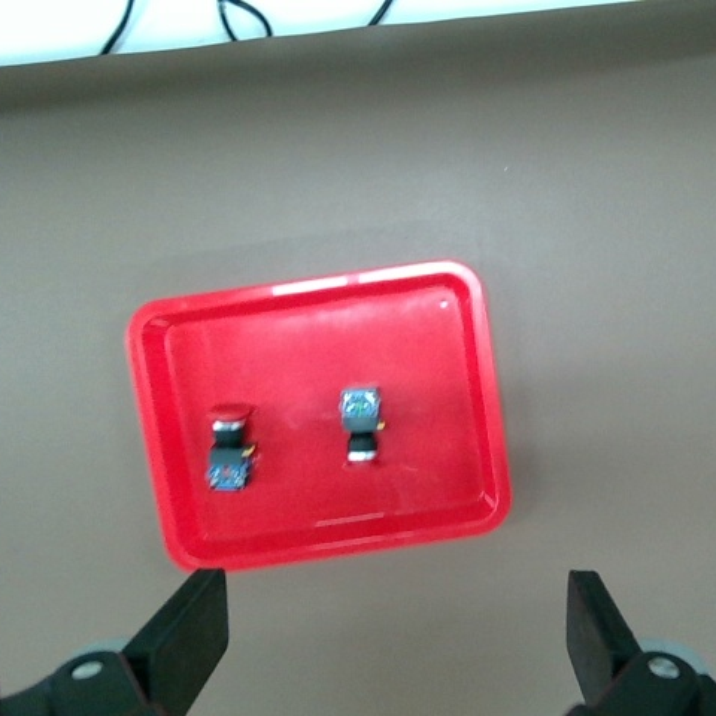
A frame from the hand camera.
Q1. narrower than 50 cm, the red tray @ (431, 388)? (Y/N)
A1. Y.

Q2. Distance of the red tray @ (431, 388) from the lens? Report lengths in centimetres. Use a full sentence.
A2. In this image, the depth of the red tray @ (431, 388) is roughly 56.9 cm.

